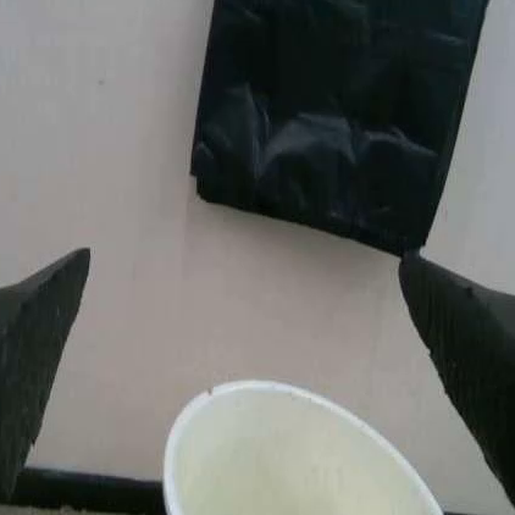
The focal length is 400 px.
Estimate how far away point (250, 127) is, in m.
0.487
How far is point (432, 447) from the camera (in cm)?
66.9
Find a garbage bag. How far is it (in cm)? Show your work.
Pixel: (337, 75)
Opposite edges: (204, 69), (460, 114)
Size in the image = sqrt((460 - 204)^2 + (114 - 69)^2) = 260 px
Physical size ≈ 31.1 cm
Depth = focal length * physical size / size in the image = 400 * 31.1 / 260 = 47.8 cm
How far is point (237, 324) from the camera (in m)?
0.587
